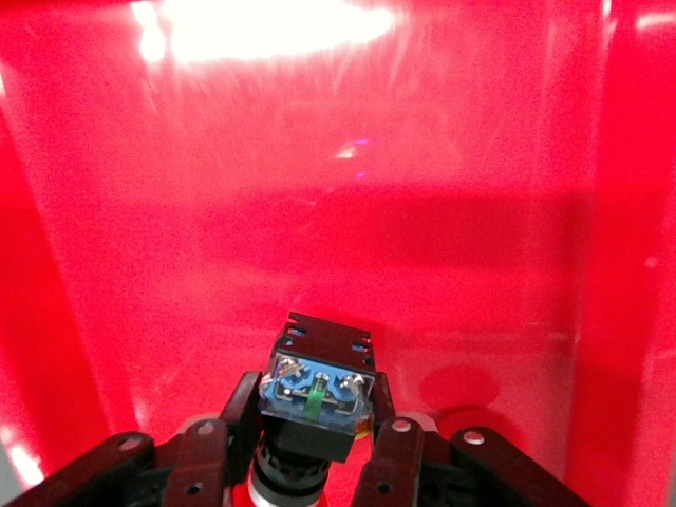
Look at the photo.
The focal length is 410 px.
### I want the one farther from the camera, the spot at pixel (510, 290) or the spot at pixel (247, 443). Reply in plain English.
Comparing the spot at pixel (510, 290) with the spot at pixel (247, 443), the object at greater depth is the spot at pixel (510, 290).

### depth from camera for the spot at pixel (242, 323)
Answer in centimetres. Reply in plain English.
Looking through the camera, the spot at pixel (242, 323) is about 17.7 cm away.

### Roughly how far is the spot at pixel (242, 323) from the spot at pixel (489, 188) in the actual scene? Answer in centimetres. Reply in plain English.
Measured in 3D, the distance from the spot at pixel (242, 323) to the spot at pixel (489, 188) is 11.5 cm.

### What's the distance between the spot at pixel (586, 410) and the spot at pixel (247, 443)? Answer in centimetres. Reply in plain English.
A straight line from the spot at pixel (586, 410) to the spot at pixel (247, 443) would be 14.0 cm long.

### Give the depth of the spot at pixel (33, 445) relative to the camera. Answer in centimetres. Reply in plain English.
The z-distance from the camera to the spot at pixel (33, 445) is 17.2 cm.

